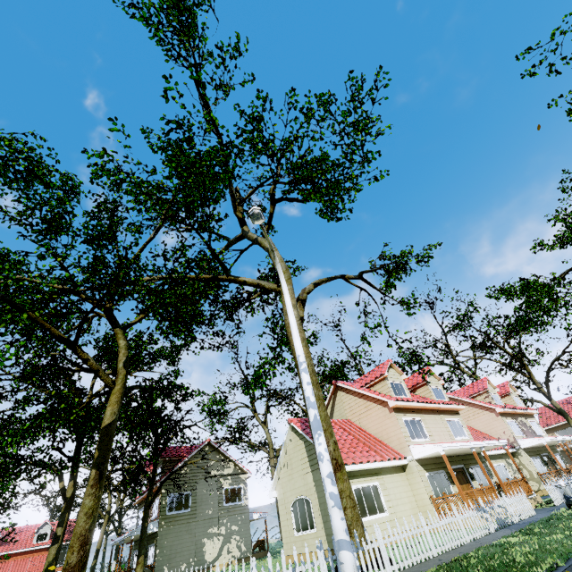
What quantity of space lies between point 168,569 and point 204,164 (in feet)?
93.3

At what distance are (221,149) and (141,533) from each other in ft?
78.3

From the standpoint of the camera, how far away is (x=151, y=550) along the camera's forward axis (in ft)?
74.4

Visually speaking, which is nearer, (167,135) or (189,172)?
(167,135)

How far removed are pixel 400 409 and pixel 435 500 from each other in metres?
4.81

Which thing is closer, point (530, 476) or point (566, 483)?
point (566, 483)

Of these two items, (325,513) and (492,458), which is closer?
(325,513)

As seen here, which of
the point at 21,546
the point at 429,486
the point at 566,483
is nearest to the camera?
the point at 566,483

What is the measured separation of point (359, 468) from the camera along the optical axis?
1446 cm

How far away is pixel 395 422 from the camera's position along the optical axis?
700 inches

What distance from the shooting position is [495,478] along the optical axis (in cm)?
2102

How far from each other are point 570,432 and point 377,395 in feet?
167

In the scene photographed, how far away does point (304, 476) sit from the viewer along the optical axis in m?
16.2

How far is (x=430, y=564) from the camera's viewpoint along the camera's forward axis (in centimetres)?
834

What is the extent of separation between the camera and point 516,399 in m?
30.1

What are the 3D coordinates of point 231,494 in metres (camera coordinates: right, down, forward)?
(-5.06, 19.53, 26.77)

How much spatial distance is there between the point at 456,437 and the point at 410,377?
17.2 ft

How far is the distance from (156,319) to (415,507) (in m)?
23.5

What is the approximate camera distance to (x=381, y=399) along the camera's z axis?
18.7 meters

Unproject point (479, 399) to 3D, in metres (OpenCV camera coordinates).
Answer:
(18.77, 10.97, 27.75)

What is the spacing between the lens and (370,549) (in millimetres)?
8258

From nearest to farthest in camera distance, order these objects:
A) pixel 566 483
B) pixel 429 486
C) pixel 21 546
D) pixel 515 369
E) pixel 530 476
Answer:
pixel 566 483
pixel 429 486
pixel 530 476
pixel 515 369
pixel 21 546

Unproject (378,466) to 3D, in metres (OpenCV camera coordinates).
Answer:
(4.91, 9.56, 15.19)
